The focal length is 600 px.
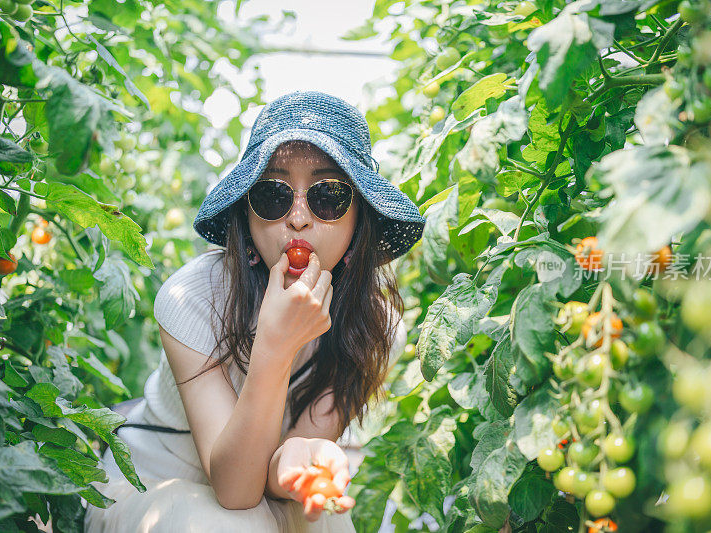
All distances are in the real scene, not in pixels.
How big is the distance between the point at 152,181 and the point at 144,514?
161 centimetres

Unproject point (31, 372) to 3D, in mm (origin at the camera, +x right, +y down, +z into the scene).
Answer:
(-593, 194, 1102)

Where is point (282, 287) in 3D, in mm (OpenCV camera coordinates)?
(-131, 38, 1082)

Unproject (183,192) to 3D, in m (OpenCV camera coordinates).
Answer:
(-0.76, -0.33, 2.67)

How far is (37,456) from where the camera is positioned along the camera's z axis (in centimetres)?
72

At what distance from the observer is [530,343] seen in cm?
69

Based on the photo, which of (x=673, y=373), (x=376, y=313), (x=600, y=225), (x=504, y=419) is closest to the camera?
(x=673, y=373)

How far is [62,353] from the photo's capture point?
1288mm

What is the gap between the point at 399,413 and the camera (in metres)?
1.53

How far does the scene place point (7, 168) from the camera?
98 cm

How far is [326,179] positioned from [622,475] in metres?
0.77

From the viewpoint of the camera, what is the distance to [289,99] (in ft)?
4.14

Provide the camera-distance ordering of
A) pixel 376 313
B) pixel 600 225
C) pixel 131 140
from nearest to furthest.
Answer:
pixel 600 225, pixel 376 313, pixel 131 140

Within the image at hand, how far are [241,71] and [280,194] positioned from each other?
58.6 inches

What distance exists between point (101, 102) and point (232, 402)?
0.65 meters

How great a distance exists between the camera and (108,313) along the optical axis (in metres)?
1.30

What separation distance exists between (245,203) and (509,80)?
0.58m

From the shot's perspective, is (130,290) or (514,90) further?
(130,290)

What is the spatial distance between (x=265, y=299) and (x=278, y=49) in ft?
6.29

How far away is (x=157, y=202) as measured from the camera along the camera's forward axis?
2079mm

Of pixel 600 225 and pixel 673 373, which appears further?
pixel 600 225

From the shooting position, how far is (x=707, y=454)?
1.34 ft

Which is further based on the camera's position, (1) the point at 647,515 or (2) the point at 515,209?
(2) the point at 515,209
